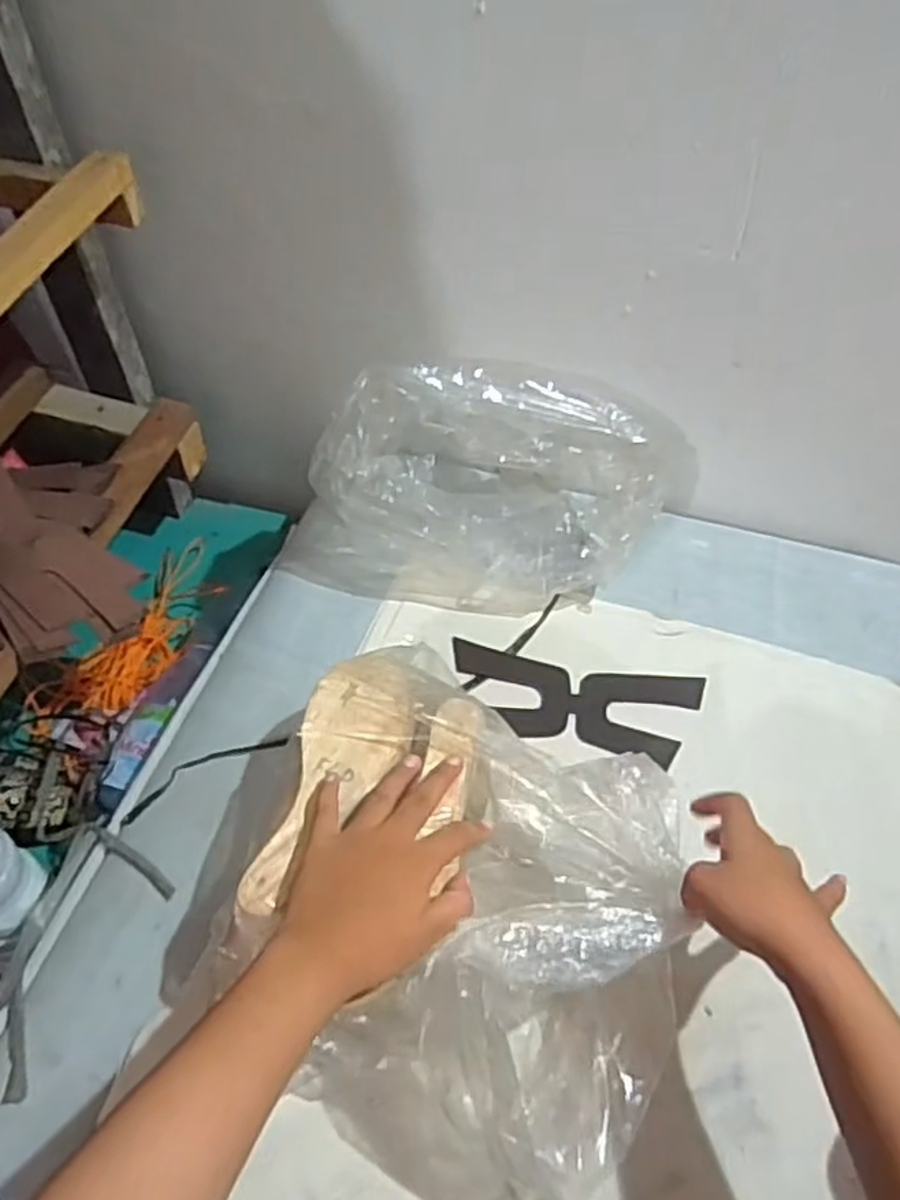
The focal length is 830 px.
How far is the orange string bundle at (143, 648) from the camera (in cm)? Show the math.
Edges: (202, 557), (32, 728)
True size ≈ 26.1 cm
Apparent size = √((202 − 32)² + (728 − 557)²) = 241 px
Depth = focal length × true size ÷ apparent size = 830 × 26.1 ÷ 241 = 89.9 cm
